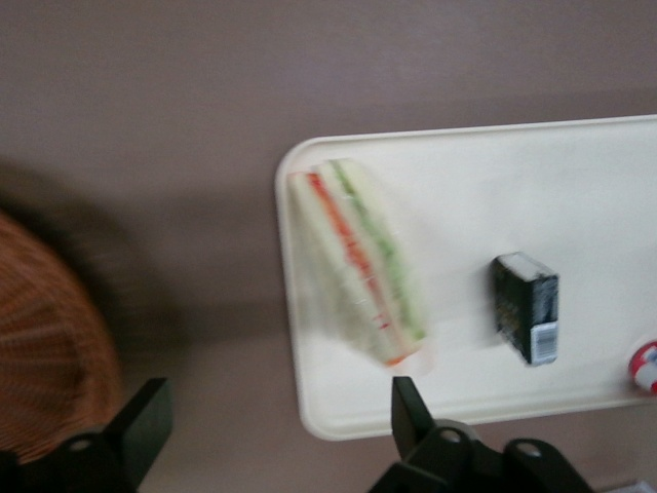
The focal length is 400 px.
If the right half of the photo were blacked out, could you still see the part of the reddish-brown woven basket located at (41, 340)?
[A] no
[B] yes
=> B
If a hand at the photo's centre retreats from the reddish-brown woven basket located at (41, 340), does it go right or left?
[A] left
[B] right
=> B
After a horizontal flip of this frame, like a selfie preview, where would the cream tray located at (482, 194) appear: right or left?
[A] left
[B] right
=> A
